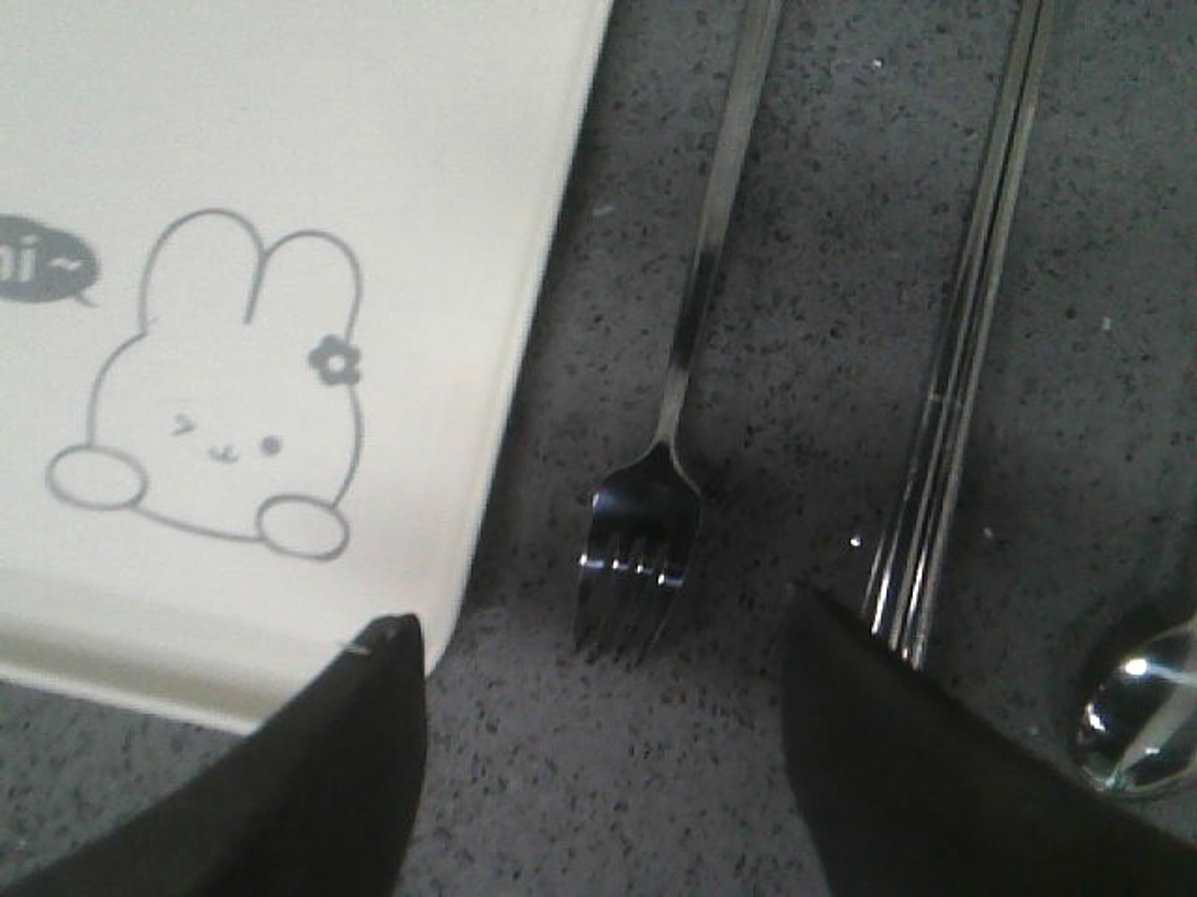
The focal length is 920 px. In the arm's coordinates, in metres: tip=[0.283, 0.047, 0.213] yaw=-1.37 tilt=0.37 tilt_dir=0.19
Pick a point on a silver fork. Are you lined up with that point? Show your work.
Silver fork: at (681, 372)
Spot straight below the gripper: (610, 569)
Error right in the image ≈ 0.017 m
Error up in the image ≈ 0.045 m
Image right, in the arm's axes = (cos(yaw), sin(yaw)) = (cos(-1.37), sin(-1.37)) = (0.199, -0.980)
Image up, in the arm's axes = (-sin(yaw), cos(yaw)) = (0.980, 0.199)
Move = error right · image right + error up · image up = 0.017 · (0.199, -0.980) + 0.045 · (0.980, 0.199) = (0.047, -0.008) m
Target = tip + move = (0.283, 0.047) + (0.047, -0.008) = (0.330, 0.039) m
Distance to move = √(0.047² + (-0.008)²) = 0.048 m
Lined up (within 0.02 m)? 0.048 ≥ 0.02, so no
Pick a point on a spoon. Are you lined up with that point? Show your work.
Spoon: at (1141, 707)
Spot straight below the gripper: (610, 569)
Error right in the image ≈ 0.124 m
Error up in the image ≈ -0.037 m
Image right, in the arm's axes = (cos(yaw), sin(yaw)) = (cos(-1.37), sin(-1.37)) = (0.199, -0.980)
Image up, in the arm's axes = (-sin(yaw), cos(yaw)) = (0.980, 0.199)
Move = error right · image right + error up · image up = 0.124 · (0.199, -0.980) + (-0.037) · (0.980, 0.199) = (-0.012, -0.129) m
Target = tip + move = (0.283, 0.047) + (-0.012, -0.129) = (0.271, -0.082) m
Distance to move = √((-0.012)² + (-0.129)²) = 0.130 m
Lined up (within 0.02 m)? 0.130 ≥ 0.02, so no
